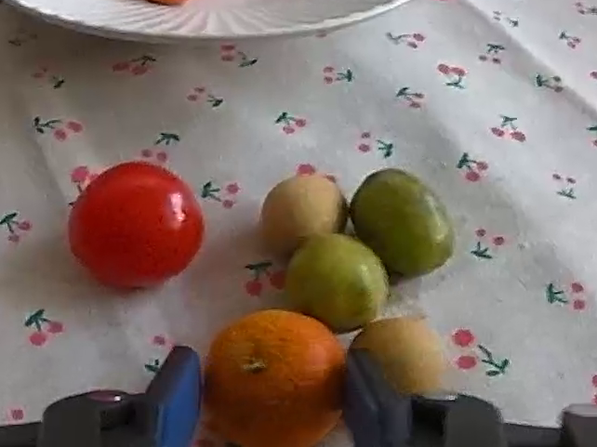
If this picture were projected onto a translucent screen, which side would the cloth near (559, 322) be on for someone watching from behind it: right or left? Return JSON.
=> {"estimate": "left"}
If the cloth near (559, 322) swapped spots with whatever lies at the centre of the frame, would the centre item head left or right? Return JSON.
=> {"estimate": "right"}
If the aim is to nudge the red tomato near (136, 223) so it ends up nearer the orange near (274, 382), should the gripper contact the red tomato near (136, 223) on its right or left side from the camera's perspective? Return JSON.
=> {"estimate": "left"}
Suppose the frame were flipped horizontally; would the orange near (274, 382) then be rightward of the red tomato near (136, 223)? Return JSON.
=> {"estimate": "no"}
